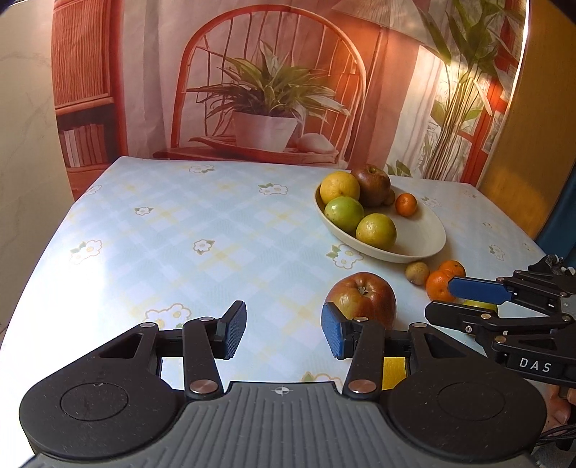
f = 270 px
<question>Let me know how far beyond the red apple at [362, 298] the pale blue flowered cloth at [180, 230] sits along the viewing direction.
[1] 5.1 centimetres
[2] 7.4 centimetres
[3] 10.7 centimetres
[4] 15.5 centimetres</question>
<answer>3</answer>
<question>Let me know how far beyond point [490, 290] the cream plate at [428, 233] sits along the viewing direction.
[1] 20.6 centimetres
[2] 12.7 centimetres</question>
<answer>1</answer>
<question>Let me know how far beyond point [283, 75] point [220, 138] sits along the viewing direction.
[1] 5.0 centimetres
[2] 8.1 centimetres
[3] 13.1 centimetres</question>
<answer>2</answer>
